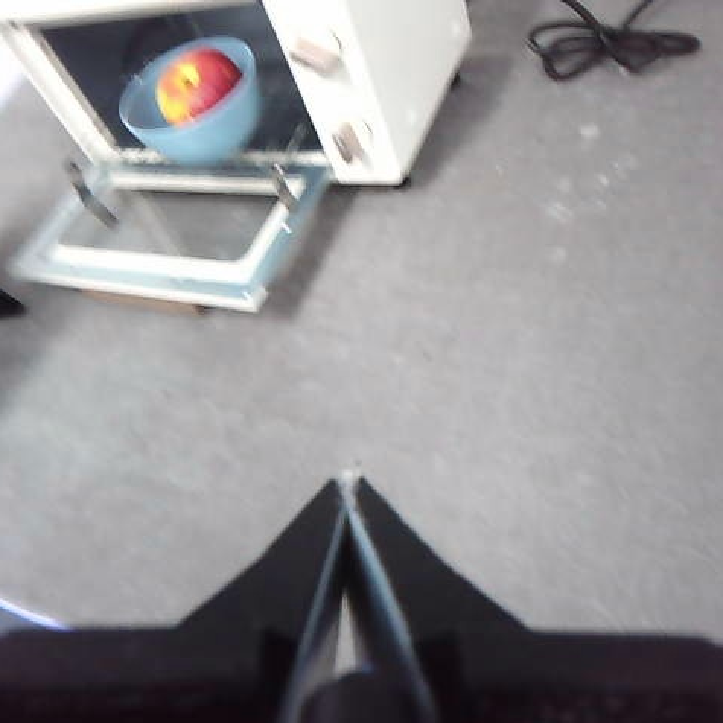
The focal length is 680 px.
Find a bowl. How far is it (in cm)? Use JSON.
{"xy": [189, 125], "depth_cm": 52.8}
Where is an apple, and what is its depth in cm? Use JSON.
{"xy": [198, 84], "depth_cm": 54.5}
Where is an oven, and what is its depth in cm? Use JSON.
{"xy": [384, 63], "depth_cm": 52.6}
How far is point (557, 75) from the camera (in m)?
0.641
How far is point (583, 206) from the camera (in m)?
0.544
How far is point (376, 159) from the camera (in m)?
0.575
